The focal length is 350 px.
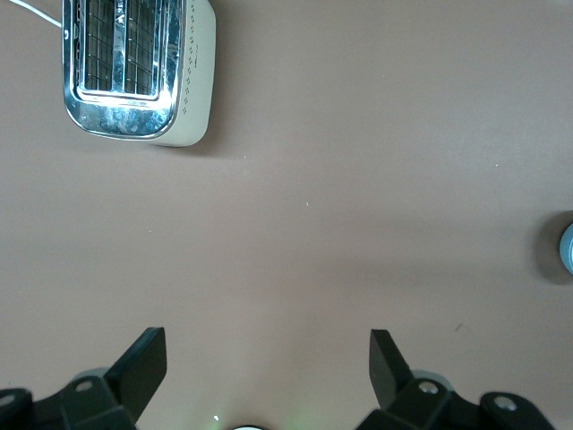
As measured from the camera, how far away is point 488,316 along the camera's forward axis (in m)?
0.638

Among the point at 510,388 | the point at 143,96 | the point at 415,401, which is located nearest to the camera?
the point at 415,401

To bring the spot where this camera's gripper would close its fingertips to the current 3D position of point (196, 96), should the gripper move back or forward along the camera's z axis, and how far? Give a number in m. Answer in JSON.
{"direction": "forward", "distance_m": 0.342}

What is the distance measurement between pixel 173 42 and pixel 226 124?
18.9cm

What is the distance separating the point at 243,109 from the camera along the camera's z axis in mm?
603

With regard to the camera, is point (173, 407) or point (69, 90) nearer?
point (69, 90)

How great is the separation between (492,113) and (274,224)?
42.3cm

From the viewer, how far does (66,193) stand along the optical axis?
635 millimetres

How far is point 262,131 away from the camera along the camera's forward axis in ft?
1.989

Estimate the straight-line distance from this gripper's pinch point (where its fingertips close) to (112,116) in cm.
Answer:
40.3

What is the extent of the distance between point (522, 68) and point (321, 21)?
1.135ft

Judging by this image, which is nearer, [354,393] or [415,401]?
[415,401]

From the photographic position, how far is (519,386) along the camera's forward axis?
655 mm

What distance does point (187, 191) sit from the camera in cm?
62.6

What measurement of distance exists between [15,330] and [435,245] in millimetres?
820

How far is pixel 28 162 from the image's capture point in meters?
0.629

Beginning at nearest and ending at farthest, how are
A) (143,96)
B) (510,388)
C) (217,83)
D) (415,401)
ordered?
(415,401) → (143,96) → (217,83) → (510,388)

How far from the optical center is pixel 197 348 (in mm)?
667

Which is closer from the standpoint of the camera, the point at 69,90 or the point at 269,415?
the point at 69,90

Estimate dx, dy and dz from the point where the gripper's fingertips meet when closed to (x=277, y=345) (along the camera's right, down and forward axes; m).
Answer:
(-0.011, 0.179, 0.496)

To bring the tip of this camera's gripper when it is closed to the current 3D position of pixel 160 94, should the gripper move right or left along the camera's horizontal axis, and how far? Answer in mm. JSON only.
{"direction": "left", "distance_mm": 152}

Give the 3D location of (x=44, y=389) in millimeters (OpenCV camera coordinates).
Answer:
(-492, 342, 691)

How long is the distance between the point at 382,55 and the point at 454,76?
0.416 ft

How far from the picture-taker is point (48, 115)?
24.25 inches

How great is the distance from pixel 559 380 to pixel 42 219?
1017mm

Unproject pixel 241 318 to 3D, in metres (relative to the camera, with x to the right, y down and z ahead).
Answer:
(-0.091, 0.188, 0.656)

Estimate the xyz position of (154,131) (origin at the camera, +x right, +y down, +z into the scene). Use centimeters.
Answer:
(-17.4, -11.3, 44.7)
